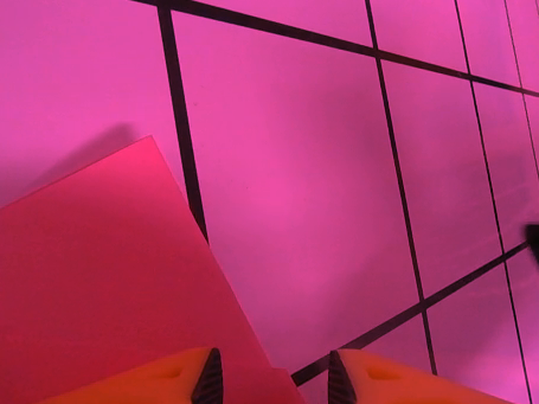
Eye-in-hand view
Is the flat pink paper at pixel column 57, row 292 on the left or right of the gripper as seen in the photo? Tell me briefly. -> Left, I think.
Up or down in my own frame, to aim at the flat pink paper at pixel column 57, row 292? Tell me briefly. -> Up, in its own frame.
